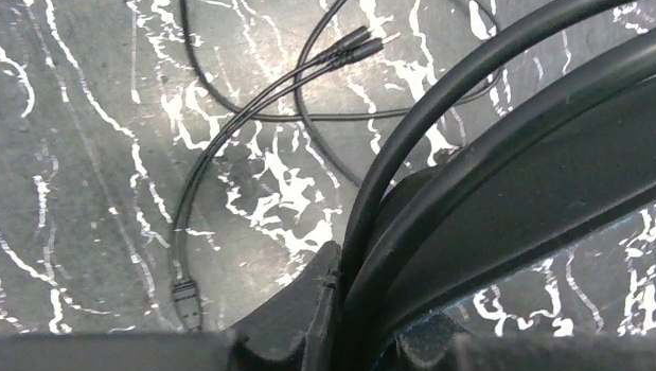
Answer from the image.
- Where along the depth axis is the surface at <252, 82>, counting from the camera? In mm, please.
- 268 mm.
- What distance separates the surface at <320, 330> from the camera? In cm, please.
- 8.3 cm.
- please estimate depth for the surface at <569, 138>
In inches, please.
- 3.2 in.
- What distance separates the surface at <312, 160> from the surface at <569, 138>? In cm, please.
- 20.6 cm.
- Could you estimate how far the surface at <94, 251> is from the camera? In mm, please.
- 259 mm.
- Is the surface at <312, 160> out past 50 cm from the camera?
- No.
